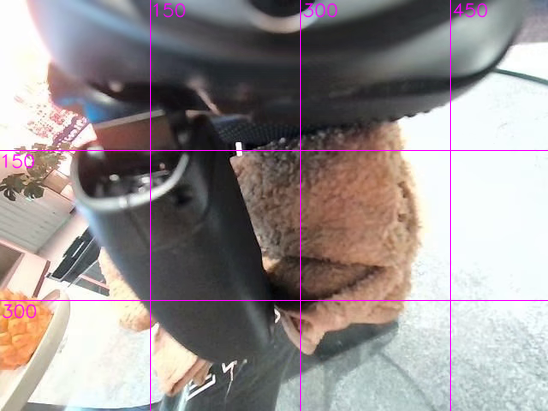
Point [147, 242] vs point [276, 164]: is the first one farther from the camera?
no
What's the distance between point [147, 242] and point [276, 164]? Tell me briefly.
My estimate is 4 centimetres.
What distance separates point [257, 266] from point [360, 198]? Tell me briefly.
Roughly 4 centimetres.
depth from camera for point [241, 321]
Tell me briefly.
Roughly 8 centimetres from the viewpoint.
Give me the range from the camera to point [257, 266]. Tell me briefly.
It's about 8 centimetres away.
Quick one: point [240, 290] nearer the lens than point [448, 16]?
no
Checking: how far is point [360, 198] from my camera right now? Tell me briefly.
8 centimetres, roughly.
